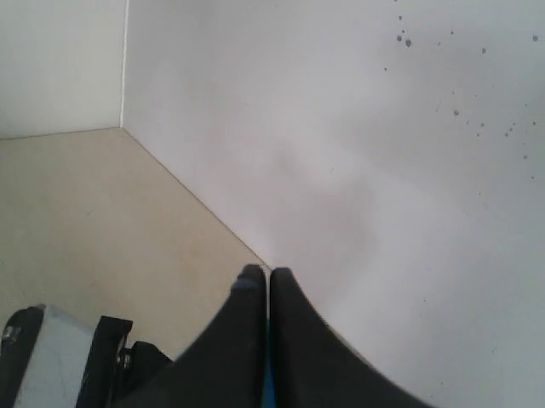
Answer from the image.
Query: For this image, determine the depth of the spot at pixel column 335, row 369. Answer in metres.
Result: 0.070 metres
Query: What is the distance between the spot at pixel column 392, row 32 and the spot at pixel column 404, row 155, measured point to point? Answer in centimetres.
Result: 9.9 centimetres
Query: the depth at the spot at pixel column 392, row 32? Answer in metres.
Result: 0.333 metres
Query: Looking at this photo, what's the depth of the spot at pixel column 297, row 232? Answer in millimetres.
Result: 489 millimetres
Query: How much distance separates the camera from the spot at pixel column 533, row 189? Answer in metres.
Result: 0.288 metres
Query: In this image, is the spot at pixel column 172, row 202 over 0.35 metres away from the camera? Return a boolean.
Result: true
